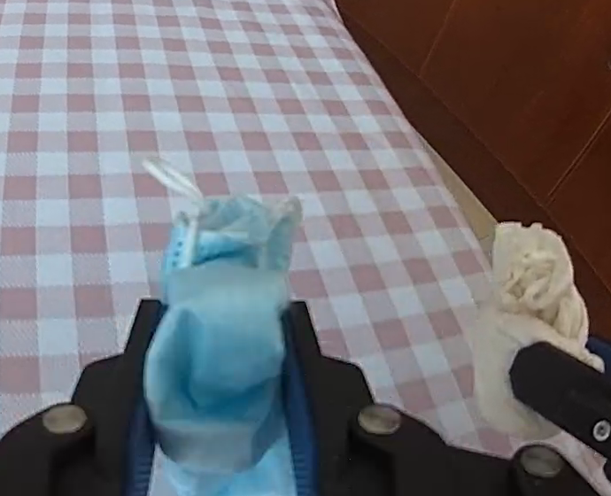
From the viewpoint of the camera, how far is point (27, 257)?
0.19m

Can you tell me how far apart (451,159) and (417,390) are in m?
0.95

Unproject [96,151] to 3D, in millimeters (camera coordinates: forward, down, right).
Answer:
(233, -43, -96)

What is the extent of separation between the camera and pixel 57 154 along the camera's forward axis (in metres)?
0.22

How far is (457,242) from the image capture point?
26.8 centimetres

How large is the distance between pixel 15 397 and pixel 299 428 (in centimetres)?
11.8

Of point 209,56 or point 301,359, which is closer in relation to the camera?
point 301,359

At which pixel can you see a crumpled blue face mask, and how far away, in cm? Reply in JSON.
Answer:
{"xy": [220, 337], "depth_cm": 8.9}

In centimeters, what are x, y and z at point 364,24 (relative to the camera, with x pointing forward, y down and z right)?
(116.1, -50.4, 14.7)

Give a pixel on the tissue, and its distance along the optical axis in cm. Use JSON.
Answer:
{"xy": [535, 284], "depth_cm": 15.0}

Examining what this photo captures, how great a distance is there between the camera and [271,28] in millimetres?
347

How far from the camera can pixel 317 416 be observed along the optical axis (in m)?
0.08

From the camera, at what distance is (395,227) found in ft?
0.86

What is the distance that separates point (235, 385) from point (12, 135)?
0.638 ft

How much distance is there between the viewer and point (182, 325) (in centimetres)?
8.9

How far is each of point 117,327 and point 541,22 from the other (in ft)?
2.97

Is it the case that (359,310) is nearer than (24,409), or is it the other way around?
(24,409)

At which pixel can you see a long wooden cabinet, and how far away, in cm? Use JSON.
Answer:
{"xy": [588, 1], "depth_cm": 74.2}

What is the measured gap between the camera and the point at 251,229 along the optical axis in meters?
0.12

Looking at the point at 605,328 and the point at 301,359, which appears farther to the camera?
the point at 605,328
